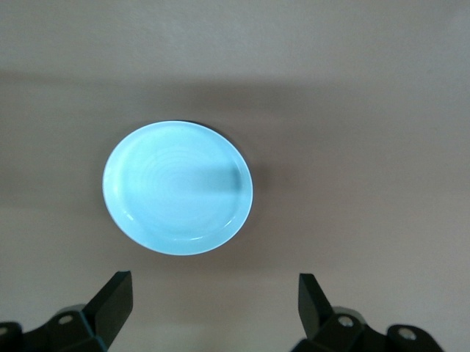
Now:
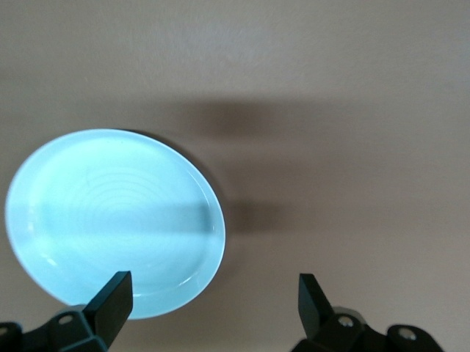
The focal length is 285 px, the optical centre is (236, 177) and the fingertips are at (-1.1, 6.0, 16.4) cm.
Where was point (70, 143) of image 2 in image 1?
[146, 131]
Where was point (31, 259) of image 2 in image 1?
[117, 214]
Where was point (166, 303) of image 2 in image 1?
[208, 244]
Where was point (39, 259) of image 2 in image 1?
[121, 214]
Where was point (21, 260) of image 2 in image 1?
[111, 214]
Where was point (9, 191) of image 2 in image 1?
[106, 166]
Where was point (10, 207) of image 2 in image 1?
[105, 177]
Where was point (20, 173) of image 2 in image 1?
[112, 154]
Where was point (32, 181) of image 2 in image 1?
[119, 158]
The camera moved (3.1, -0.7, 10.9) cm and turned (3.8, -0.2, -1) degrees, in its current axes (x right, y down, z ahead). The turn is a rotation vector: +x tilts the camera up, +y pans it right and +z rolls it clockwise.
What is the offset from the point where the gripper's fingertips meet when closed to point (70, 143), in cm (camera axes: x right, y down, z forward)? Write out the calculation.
Same point in image 1: (146, 131)
Lens distortion: small
Corrected for the turn = (146, 131) rotated by (-3.8, 0.2, 1) degrees = (149, 149)
Shift in x = 149 − 70 = 79 px
Pixels from centre = 149 − 236 = -87 px
Depth = (focal length × move right − pixels from centre × move ahead) ÷ shift = (285 × 3.1 − (-87) × 10.9) ÷ 79 = (883.5 − (-948.3)) ÷ 79 = 1831.8 ÷ 79 = 23.2 cm
Right of the camera ≈ -13.7 cm
Down from the camera ≈ -2.8 cm
Offset = (right, down, depth) − fingertips = (-13.7, -2.8, 23.2) − (-1.1, 6.0, 16.4) = (-12.6, -8.8, 6.8) cm
Is that point where the fingertips would close? no
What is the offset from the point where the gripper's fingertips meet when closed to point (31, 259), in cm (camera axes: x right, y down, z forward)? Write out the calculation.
Same point in image 1: (117, 214)
Lens distortion: small
Corrected for the turn = (117, 214) rotated by (-3.8, 0.2, 1) degrees = (116, 231)
Shift in x = 116 − 31 = 85 px
Pixels from centre = 116 − 236 = -120 px
Depth = (focal length × move right − pixels from centre × move ahead) ÷ shift = (285 × 3.1 − (-120) × 10.9) ÷ 85 = (883.5 − (-1308)) ÷ 85 = 2191.5 ÷ 85 = 25.8 cm
Right of the camera ≈ -18.8 cm
Down from the camera ≈ 7.6 cm
Offset = (right, down, depth) − fingertips = (-18.8, 7.6, 25.8) − (-1.1, 6.0, 16.4) = (-17.7, 1.6, 9.4) cm
Is that point where the fingertips would close? no
